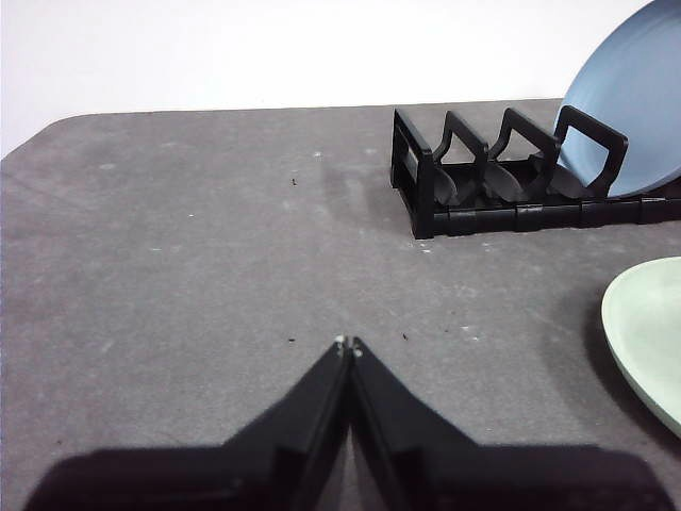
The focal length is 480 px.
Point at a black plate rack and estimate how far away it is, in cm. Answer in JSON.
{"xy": [487, 194], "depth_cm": 45.7}
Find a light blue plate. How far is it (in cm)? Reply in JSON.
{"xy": [628, 85], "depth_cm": 47.1}
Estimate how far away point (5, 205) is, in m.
0.47
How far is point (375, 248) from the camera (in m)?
0.40
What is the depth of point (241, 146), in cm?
60.6
